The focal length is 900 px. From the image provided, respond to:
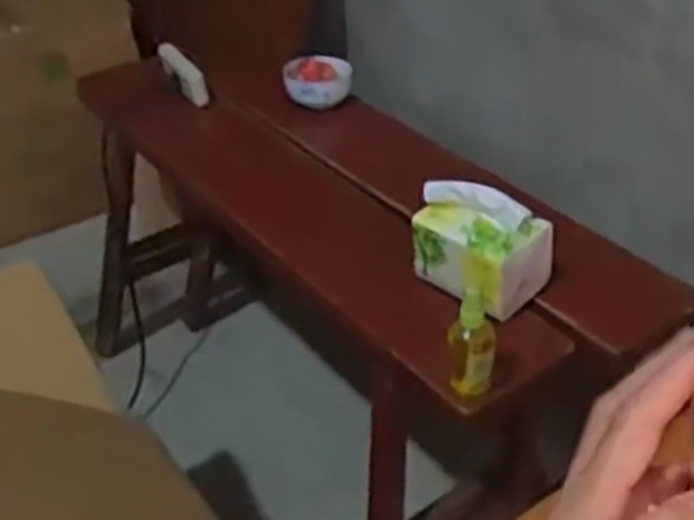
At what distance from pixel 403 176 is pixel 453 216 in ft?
1.267

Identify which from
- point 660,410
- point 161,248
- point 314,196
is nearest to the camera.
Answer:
point 660,410

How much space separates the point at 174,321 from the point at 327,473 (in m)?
0.456

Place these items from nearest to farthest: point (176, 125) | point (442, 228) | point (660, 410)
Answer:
point (660, 410), point (442, 228), point (176, 125)

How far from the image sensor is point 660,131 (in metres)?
1.099

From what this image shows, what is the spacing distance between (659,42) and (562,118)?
0.222 meters

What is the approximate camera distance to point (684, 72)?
1.053 metres

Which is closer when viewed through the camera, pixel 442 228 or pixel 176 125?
pixel 442 228

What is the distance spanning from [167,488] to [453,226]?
1.259ft

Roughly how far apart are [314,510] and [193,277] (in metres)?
0.527

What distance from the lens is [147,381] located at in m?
1.543

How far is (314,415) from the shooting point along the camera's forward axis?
54.27 inches

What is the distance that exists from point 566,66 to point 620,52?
106 mm

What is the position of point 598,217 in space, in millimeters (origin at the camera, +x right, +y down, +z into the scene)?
(358, -60, 1241)

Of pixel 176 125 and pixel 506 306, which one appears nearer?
pixel 506 306

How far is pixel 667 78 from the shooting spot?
1.081 metres

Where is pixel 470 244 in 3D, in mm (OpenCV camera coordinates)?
(128, -16, 919)

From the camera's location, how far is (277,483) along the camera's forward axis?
136.7 centimetres

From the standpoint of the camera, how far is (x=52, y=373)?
1.089 m

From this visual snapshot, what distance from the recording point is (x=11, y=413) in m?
0.698

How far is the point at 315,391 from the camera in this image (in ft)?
4.541

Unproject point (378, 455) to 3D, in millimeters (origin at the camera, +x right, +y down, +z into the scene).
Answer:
(37, 219, 1017)

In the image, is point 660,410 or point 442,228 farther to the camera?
point 442,228
